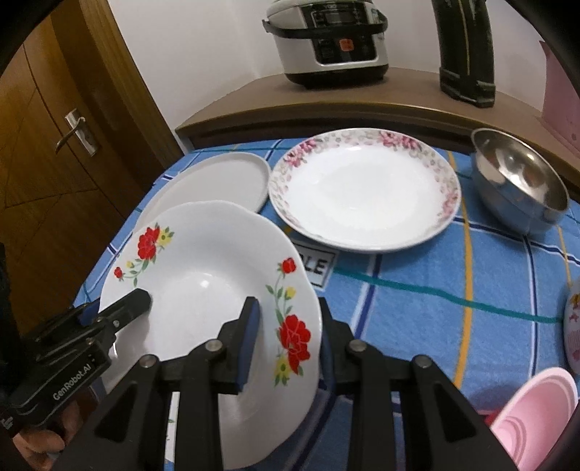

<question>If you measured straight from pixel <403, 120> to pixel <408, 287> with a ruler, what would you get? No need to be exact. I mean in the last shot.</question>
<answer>around 234 mm</answer>
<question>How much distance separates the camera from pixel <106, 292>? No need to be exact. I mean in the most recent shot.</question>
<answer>around 137 mm</answer>
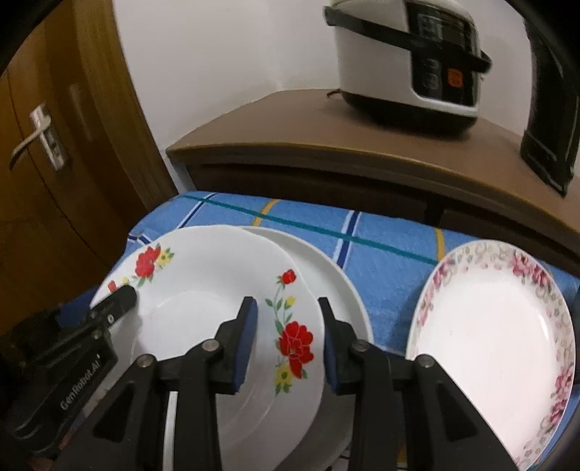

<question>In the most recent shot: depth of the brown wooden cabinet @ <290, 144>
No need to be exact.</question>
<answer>around 211 mm</answer>
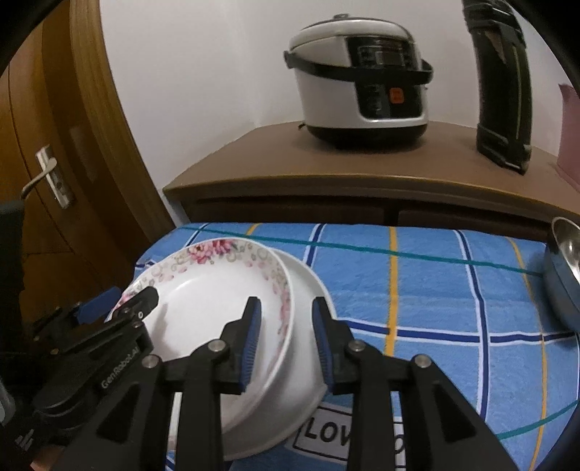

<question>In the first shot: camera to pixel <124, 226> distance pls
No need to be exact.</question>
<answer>around 298 mm</answer>
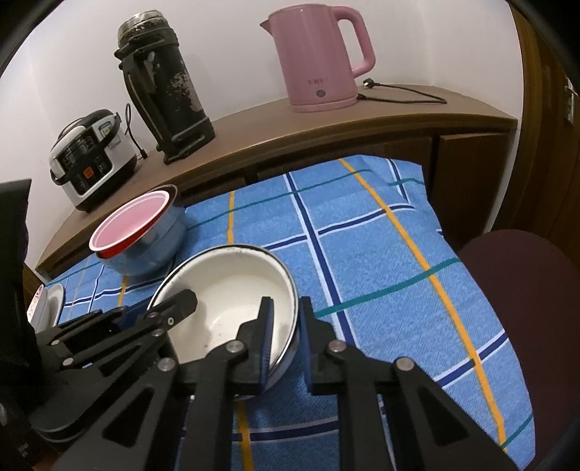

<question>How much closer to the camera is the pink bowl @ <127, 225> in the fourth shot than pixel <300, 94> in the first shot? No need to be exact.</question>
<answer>70 mm</answer>
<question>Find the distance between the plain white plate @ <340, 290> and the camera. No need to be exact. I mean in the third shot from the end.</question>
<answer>around 137 mm</answer>
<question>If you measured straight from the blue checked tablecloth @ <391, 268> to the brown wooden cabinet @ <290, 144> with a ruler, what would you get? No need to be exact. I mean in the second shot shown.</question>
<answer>around 155 mm</answer>
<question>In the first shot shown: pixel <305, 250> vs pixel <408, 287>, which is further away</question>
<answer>pixel <305, 250></answer>
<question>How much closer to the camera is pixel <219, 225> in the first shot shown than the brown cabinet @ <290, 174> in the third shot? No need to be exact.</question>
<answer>120 mm</answer>
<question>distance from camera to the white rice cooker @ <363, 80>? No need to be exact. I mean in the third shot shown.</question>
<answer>around 198 mm</answer>
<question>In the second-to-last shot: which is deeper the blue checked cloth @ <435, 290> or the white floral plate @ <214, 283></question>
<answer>the white floral plate</answer>
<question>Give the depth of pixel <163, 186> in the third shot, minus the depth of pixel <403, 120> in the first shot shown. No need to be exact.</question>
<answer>126 mm</answer>
